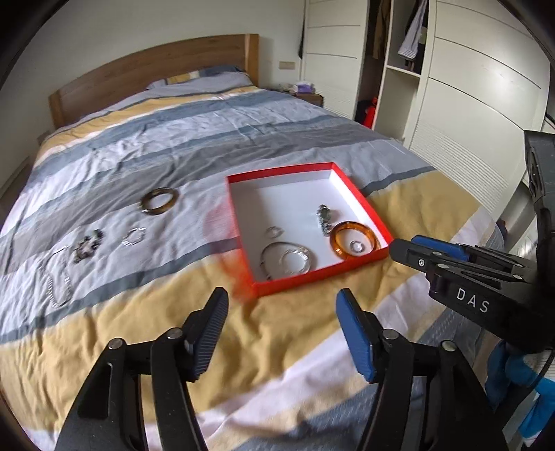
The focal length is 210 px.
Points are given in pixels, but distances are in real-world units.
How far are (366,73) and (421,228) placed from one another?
5.049ft

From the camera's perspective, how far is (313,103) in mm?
1613

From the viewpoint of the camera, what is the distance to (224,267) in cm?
26.7

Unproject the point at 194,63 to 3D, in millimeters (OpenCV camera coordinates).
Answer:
(-691, -1360, 1162)

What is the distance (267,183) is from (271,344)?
0.271 metres

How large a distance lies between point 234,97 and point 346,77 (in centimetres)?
93.2

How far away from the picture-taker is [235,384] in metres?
0.173

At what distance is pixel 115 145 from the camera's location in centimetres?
59.8

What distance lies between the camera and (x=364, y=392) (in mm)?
158

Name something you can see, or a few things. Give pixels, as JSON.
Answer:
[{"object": "red box", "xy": [239, 222]}, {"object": "dark beaded bracelet", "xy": [87, 245]}, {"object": "clear ring", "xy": [134, 238]}, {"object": "wooden headboard", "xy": [156, 69]}, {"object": "small ring", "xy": [274, 231]}, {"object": "thin chain", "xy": [59, 281]}]

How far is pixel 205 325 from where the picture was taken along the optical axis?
0.080 meters

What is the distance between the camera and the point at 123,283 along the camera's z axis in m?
0.233

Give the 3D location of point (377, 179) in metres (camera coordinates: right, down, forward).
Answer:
(0.209, -0.125, 0.423)

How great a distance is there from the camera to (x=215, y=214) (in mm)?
338

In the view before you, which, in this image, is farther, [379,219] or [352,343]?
[379,219]

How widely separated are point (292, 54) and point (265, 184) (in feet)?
6.612

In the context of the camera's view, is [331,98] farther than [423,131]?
Yes

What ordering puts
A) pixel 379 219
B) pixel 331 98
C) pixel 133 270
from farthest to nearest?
pixel 331 98, pixel 379 219, pixel 133 270
